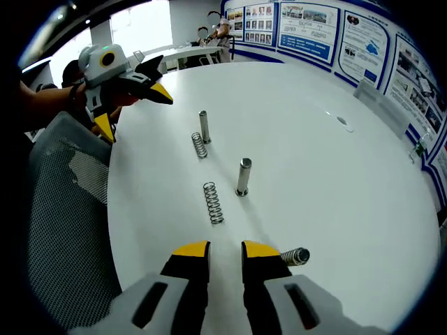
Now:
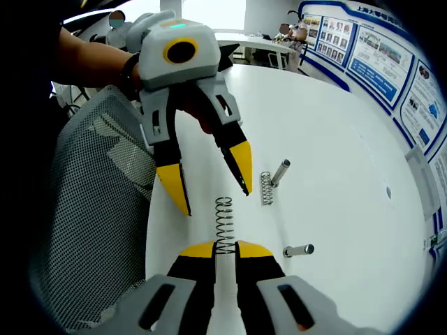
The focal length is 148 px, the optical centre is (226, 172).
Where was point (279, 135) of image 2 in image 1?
[206, 108]
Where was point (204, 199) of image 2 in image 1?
[149, 173]
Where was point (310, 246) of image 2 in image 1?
[246, 158]
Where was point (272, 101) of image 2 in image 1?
[198, 88]
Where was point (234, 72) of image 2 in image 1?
[166, 81]
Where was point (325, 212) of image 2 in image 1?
[270, 147]
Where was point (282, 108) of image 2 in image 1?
[208, 90]
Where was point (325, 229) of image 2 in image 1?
[276, 161]
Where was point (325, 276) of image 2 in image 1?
[302, 204]
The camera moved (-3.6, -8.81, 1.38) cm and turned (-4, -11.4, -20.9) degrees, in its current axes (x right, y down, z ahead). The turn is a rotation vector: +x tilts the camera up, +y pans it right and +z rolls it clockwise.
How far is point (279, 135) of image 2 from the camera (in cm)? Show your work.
In image 1: (206, 108)
Lens distortion: too large to triangulate
Estimated depth ~ 29.1 cm
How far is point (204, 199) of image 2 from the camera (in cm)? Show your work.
In image 1: (149, 173)
Lens distortion: too large to triangulate
Estimated depth ~ 21.1 cm
